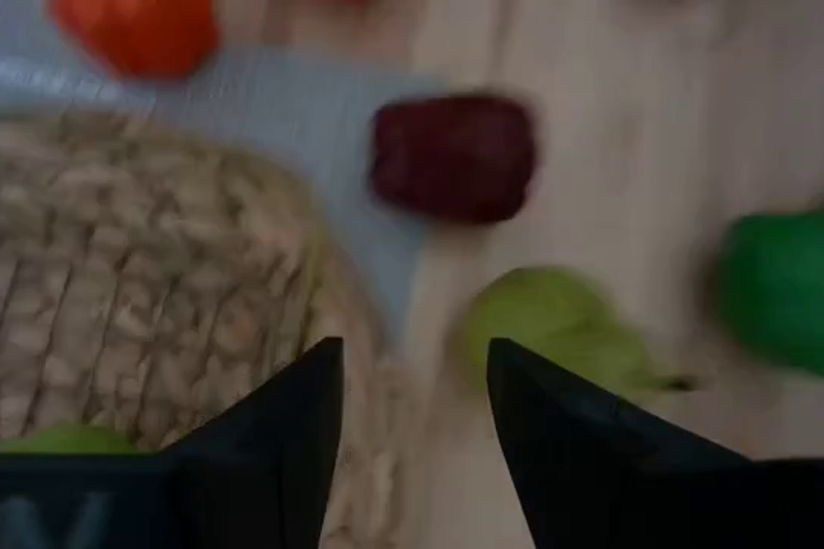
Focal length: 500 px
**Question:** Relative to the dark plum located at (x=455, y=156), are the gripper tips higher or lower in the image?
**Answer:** lower

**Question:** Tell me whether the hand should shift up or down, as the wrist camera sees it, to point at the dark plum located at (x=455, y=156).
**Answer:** up

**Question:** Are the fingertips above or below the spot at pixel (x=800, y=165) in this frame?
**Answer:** below

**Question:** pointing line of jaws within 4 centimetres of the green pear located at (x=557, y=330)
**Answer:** no

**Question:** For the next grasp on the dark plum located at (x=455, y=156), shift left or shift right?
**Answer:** right

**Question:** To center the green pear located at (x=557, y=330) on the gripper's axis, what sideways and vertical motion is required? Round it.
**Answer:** right 6 centimetres / down 3 centimetres

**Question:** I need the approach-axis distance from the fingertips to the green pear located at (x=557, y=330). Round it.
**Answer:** about 8 centimetres

